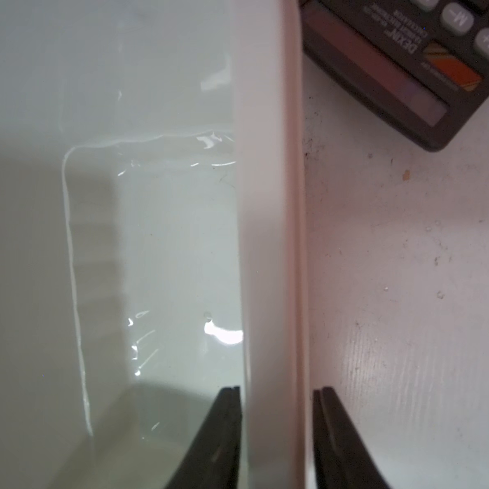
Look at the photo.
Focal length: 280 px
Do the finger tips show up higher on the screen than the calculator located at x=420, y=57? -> No.
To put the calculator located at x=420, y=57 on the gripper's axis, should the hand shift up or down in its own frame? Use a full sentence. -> In the gripper frame, pointing straight at the calculator located at x=420, y=57 requires the gripper to move up.
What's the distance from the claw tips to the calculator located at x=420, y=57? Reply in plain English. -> Straight-line range from the fingertips to the calculator located at x=420, y=57: 17.2 centimeters.
